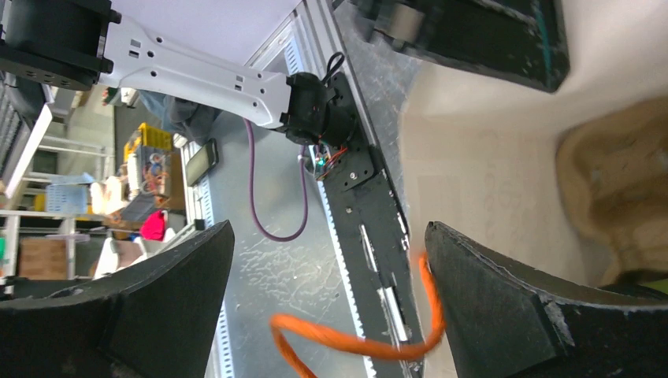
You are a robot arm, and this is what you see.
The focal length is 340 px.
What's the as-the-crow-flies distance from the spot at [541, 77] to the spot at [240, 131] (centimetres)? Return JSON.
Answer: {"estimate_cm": 69.4}
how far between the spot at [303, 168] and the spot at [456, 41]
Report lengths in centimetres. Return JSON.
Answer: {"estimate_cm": 49.0}
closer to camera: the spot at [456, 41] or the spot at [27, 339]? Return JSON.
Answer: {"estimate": "spot at [27, 339]"}
